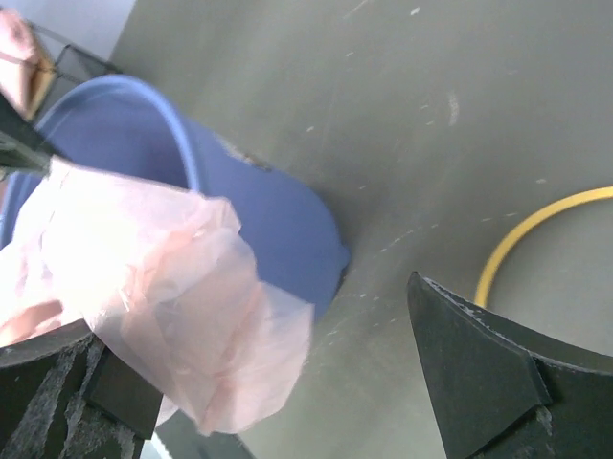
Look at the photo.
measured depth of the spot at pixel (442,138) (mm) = 416
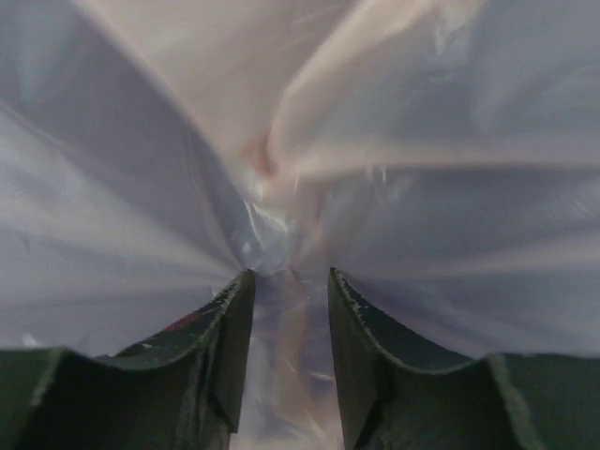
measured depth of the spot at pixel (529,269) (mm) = 144
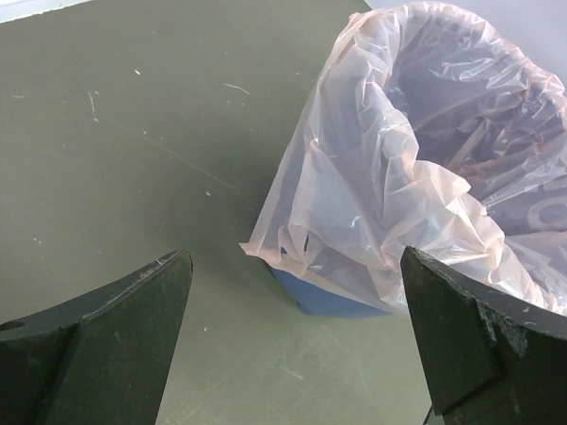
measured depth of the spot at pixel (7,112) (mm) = 391
